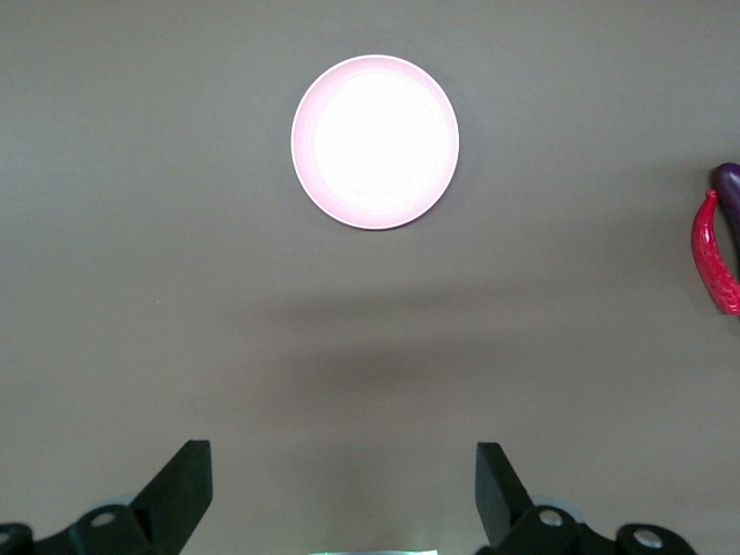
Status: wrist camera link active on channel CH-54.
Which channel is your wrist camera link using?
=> The wrist camera link is using channel CH-54.
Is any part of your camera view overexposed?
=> Yes, the middle of the round object near the top is washed out to bright white.
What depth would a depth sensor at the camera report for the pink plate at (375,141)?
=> 540 mm.
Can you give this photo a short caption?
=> A round pink plate and two vegetable-shaped items lie on a plain grey surface in front of a gripper.
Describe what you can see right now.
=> I see a grey surface with a round pink plate near the top, a red chili-like item and a dark purple item at the right edge, and two black gripper fingers at the bottom.
